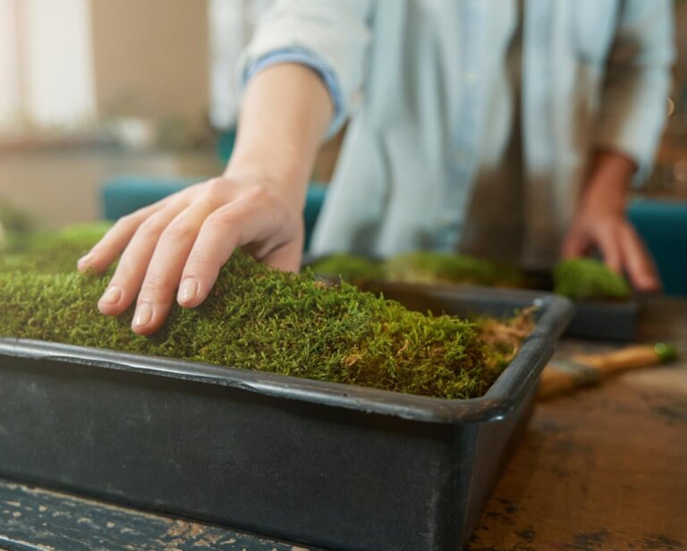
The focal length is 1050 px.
Input: Teleop here, how wide is the shirt cuff seen at (316, 67) so I can set the jaws (mm)?
Output: Roughly 100 millimetres
Input: How far back from the lens is the shirt cuff seen at (316, 67) (mm)?
Output: Roughly 1054 millimetres
Input: distance from the paintbrush seen at (599, 368) to the shirt cuff seen at (316, 67) (mm)?
Output: Roughly 408 millimetres
Input: How far into the scene is the paintbrush, counting from the camera (mm)?
Output: Roughly 1005 millimetres
